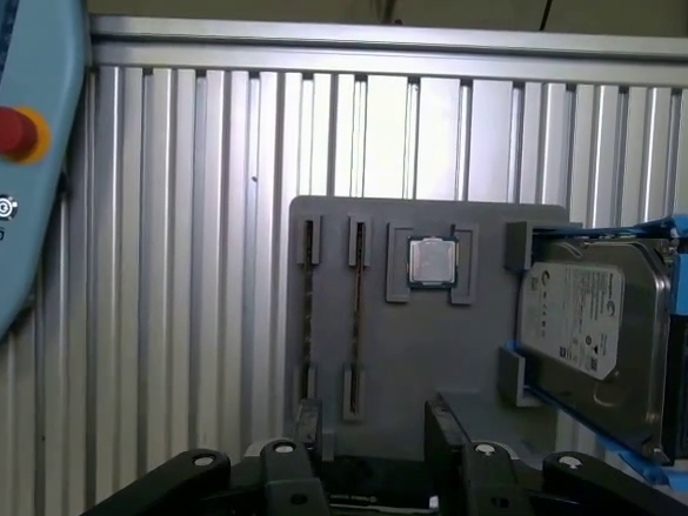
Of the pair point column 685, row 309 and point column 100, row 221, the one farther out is point column 100, row 221.
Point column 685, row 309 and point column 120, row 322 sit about 14 inches from each other.
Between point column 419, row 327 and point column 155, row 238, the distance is 8 inches.
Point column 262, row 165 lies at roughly 14 inches from the camera.
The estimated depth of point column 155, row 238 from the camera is 14 inches.
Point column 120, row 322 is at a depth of 14 inches.
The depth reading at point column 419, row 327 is 14 inches.
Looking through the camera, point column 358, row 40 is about 14 inches away.
